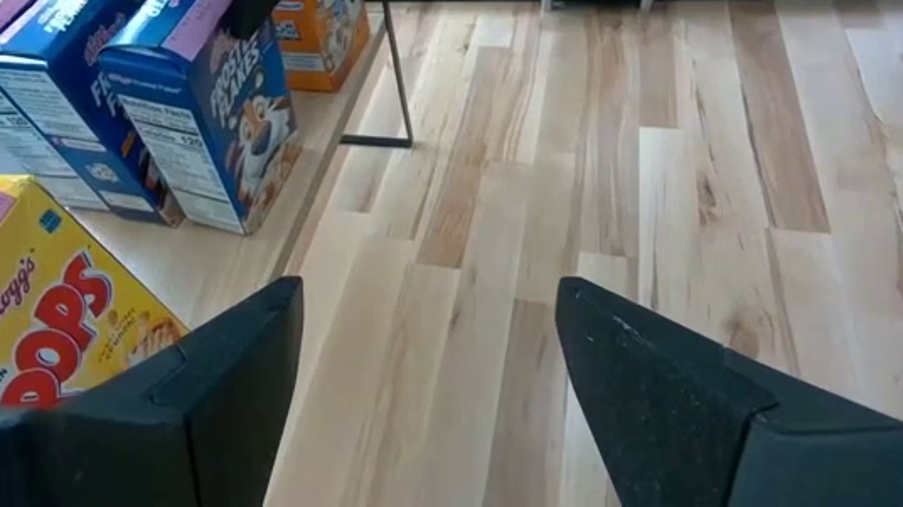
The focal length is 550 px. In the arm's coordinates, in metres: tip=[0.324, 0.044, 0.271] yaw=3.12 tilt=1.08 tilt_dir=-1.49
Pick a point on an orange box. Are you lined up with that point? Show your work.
Orange box: at (322, 21)
Going straight down, the gripper lands: below the picture
Gap right in the picture ≈ -0.064 m
Gap up in the picture ≈ 0.248 m
Picture right, in the arm's axes = (cos(yaw), sin(yaw)) = (cos(3.12), sin(3.12)) = (-1.000, 0.022)
Picture up, in the arm's axes = (-sin(yaw), cos(yaw)) = (-0.022, -1.000)
Move = gap right × picture right + gap up × picture up = -0.064 × (-1.000, 0.022) + 0.248 × (-0.022, -1.000) = (0.059, -0.249) m
Target = tip + move = (0.324, 0.044) + (0.059, -0.249) = (0.383, -0.205) m
Length of the move = √(0.059² + (-0.249)²) = 0.256 m
Lined up (within 0.02 m)? 0.256 ≥ 0.02, so no
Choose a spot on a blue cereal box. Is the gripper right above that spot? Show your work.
Blue cereal box: at (199, 83)
Going straight down, the gripper lands: below the picture
Gap right in the picture ≈ -0.092 m
Gap up in the picture ≈ 0.126 m
Picture right, in the arm's axes = (cos(yaw), sin(yaw)) = (cos(3.12), sin(3.12)) = (-1.000, 0.022)
Picture up, in the arm's axes = (-sin(yaw), cos(yaw)) = (-0.022, -1.000)
Move = gap right × picture right + gap up × picture up = -0.092 × (-1.000, 0.022) + 0.126 × (-0.022, -1.000) = (0.089, -0.128) m
Target = tip + move = (0.324, 0.044) + (0.089, -0.128) = (0.413, -0.084) m
Length of the move = √(0.089² + (-0.128)²) = 0.156 m
Lined up (within 0.02 m)? 0.156 ≥ 0.02, so no
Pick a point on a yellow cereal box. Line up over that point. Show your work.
Yellow cereal box: at (10, 319)
Going straight down, the gripper lands: below the picture
Gap right in the picture ≈ -0.140 m
Gap up in the picture ≈ 0.030 m
Picture right, in the arm's axes = (cos(yaw), sin(yaw)) = (cos(3.12), sin(3.12)) = (-1.000, 0.022)
Picture up, in the arm's axes = (-sin(yaw), cos(yaw)) = (-0.022, -1.000)
Move = gap right × picture right + gap up × picture up = -0.140 × (-1.000, 0.022) + 0.030 × (-0.022, -1.000) = (0.139, -0.033) m
Target = tip + move = (0.324, 0.044) + (0.139, -0.033) = (0.463, 0.011) m
Length of the move = √(0.139² + (-0.033)²) = 0.143 m
Lined up before the move (within 0.02 m)? 0.143 ≥ 0.02, so no
